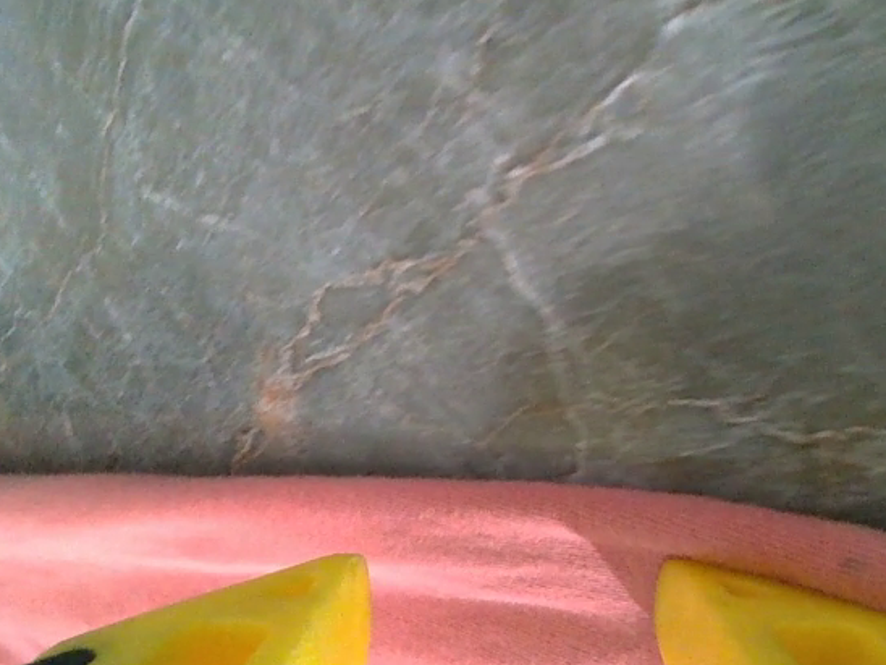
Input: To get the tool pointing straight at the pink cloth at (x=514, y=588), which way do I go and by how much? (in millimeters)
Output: The offset is 1 mm left and 8 mm down.
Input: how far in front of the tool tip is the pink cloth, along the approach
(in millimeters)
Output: 7 mm along the approach axis.
